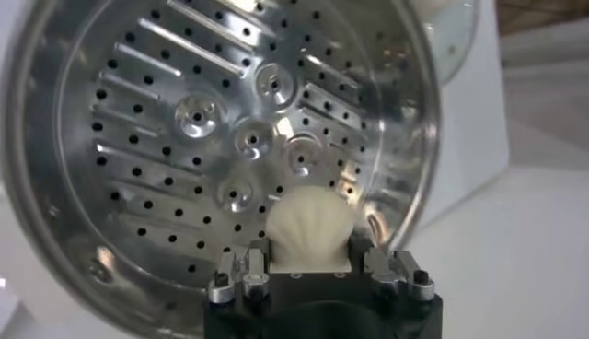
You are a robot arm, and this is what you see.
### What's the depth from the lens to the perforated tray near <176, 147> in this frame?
24.3 cm.

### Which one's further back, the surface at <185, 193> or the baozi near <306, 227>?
The surface at <185, 193>.

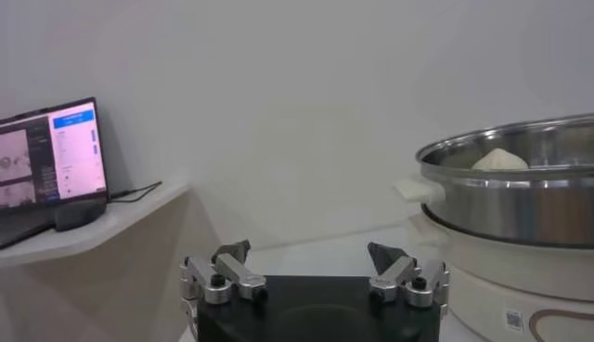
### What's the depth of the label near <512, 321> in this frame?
32.4 cm.

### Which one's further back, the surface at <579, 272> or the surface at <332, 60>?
The surface at <332, 60>.

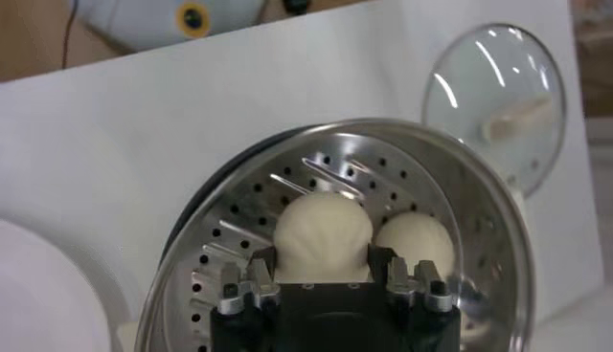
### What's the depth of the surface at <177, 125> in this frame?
36.6 cm.

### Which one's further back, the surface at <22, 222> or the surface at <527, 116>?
The surface at <527, 116>.

